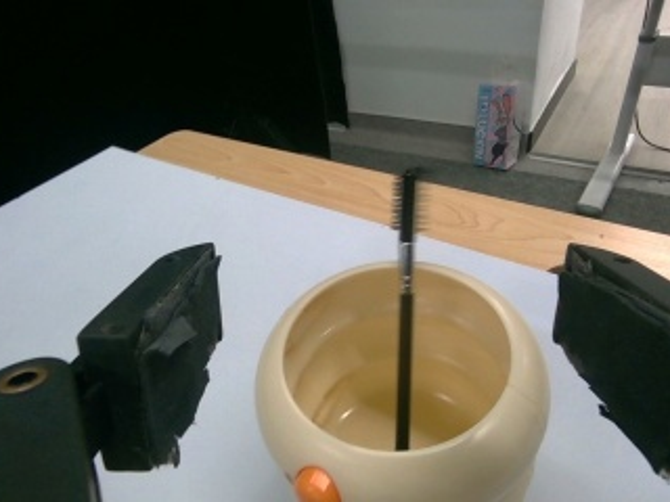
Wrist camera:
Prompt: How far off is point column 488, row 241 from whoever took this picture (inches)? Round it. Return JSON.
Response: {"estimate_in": 14}

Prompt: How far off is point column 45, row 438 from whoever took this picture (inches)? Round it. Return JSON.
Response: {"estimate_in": 2}

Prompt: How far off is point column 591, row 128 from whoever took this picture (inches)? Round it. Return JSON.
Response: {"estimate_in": 64}

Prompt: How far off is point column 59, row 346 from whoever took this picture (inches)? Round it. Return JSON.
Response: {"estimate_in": 13}

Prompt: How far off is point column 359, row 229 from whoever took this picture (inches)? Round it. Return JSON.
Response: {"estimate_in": 15}

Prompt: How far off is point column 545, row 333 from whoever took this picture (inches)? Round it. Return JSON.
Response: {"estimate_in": 11}

